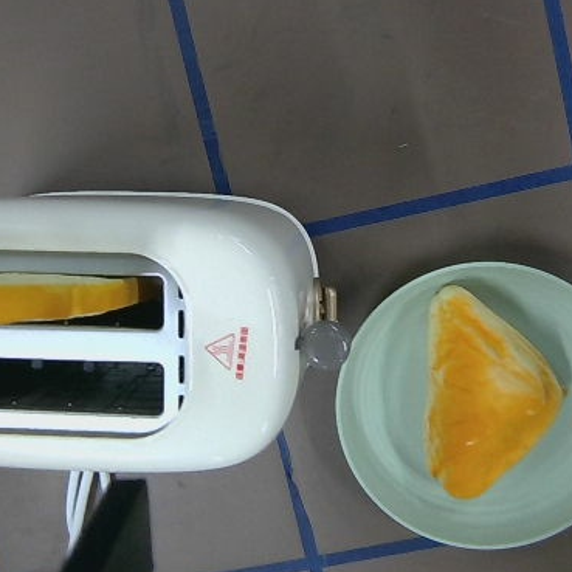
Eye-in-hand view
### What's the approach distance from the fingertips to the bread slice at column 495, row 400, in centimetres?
28.1 cm

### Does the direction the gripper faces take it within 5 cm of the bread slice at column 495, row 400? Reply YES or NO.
NO

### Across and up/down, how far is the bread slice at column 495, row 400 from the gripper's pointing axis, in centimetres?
right by 10.2 cm, down by 8.0 cm

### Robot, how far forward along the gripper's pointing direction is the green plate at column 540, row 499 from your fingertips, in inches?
12.7 in

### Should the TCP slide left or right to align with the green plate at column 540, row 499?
right

